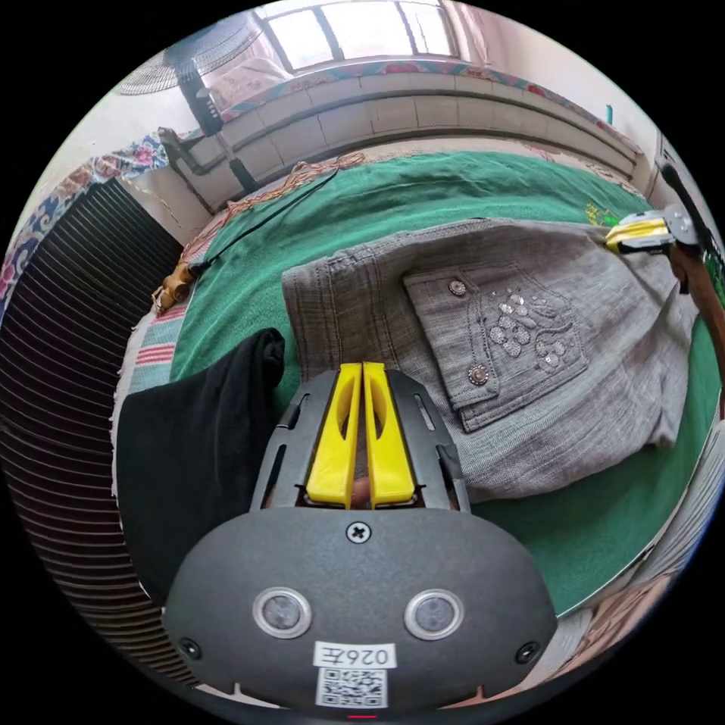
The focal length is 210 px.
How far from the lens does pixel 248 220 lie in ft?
1.354

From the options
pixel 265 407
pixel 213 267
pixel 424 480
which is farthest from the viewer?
pixel 213 267

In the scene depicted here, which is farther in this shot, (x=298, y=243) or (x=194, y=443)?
(x=298, y=243)

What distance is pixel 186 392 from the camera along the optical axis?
0.791 ft

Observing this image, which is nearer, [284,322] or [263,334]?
[263,334]

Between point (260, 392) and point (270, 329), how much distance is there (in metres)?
0.066

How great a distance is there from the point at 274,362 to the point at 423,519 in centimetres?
19.3

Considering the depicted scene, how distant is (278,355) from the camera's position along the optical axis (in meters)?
0.210

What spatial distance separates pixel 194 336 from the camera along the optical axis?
32.5cm

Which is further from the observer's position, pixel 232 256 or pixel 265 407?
pixel 232 256

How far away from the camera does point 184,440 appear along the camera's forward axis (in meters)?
0.212

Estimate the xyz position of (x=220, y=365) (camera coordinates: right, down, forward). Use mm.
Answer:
(-170, 2, 220)

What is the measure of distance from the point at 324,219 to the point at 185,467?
46.7 cm

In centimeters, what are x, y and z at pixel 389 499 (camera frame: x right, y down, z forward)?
(0.9, 4.5, 6.0)

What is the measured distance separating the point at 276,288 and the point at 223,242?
0.934ft

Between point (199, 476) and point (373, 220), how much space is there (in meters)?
0.467

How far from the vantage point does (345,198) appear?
356mm

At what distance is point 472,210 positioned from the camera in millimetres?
293

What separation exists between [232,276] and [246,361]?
28.8 centimetres

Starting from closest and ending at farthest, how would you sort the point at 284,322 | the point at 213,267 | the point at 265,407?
1. the point at 265,407
2. the point at 284,322
3. the point at 213,267

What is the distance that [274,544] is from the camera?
0.041m

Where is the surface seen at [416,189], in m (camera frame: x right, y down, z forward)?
(0.105, -0.346, 0.334)

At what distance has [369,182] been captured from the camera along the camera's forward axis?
360 millimetres
